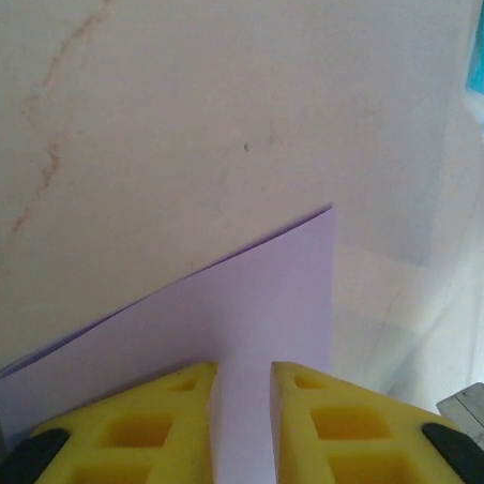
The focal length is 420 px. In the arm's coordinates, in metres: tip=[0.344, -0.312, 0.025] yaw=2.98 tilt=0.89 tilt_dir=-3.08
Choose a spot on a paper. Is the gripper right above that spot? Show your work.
Paper: pixel (215, 313)
Going straight down, the gripper lands at: (215, 369)
Gap right in the image ≈ 0.000 m
Gap up in the image ≈ 0.014 m
Image right, in the arm's axes = (cos(yaw), sin(yaw)) = (cos(2.98), sin(2.98)) = (-0.987, 0.161)
Image up, in the arm's axes = (-sin(yaw), cos(yaw)) = (-0.161, -0.987)
Move = gap right × image right + gap up × image up = 0.000 × (-0.987, 0.161) + 0.014 × (-0.161, -0.987) = (-0.002, -0.014) m
New position = tip + move = (0.344, -0.312) + (-0.002, -0.014) = (0.342, -0.326) m
Distance to move = √((-0.002)² + (-0.014)²) = 0.014 m
Lined up (within 0.02 m)? 0.014 < 0.02, so yes
